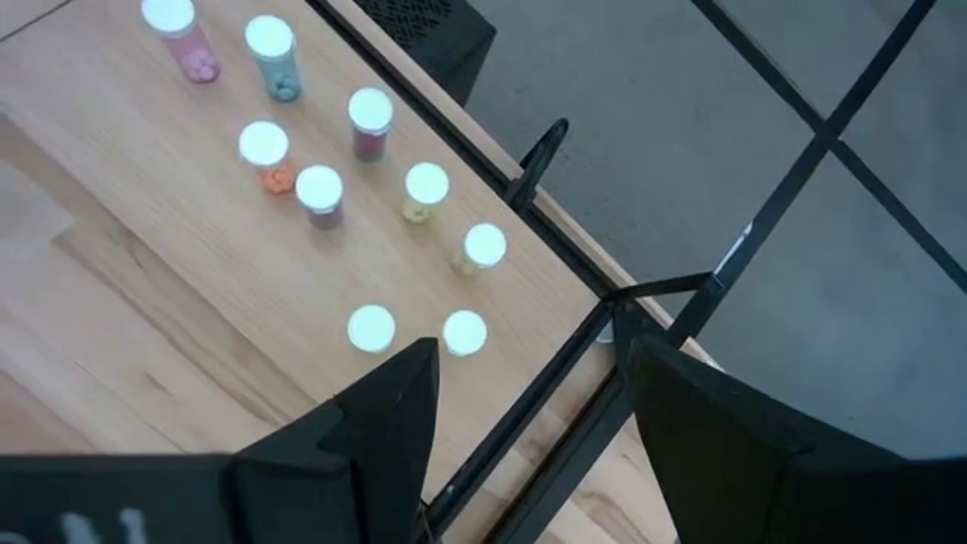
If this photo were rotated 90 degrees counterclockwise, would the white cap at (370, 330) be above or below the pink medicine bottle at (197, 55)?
above
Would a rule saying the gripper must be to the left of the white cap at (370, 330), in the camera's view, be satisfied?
no
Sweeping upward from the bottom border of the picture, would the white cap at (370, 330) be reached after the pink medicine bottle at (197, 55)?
no
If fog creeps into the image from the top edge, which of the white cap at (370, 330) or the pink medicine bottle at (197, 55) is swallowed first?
the pink medicine bottle
